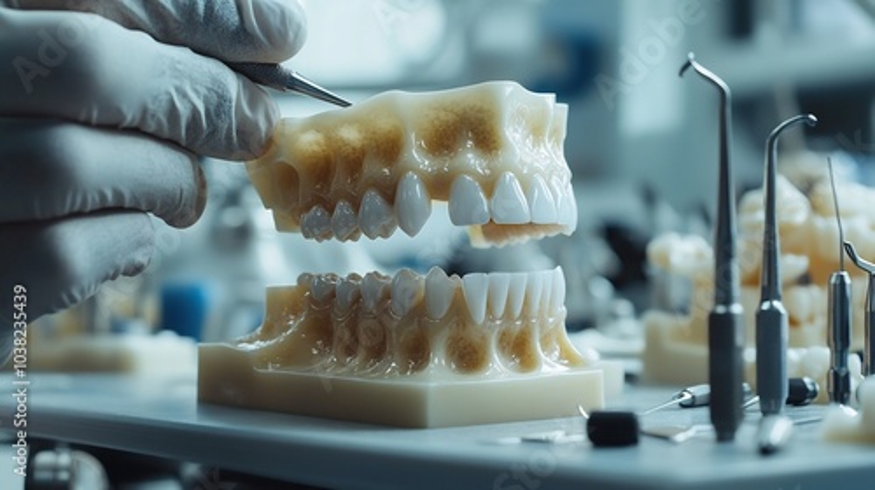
From this vantage point, how far off is the artificial teeth seen at column 412, row 203? -> Approximately 0.315 metres
From this vantage point, how far off is the dental stone cast seen at column 408, row 352? -> Approximately 0.314 metres
From this vantage point, how far off is the point at column 217, row 396? -> Approximately 0.334 metres
From this vantage point, how far off is the point at column 30, row 186? -> Approximately 0.298 metres
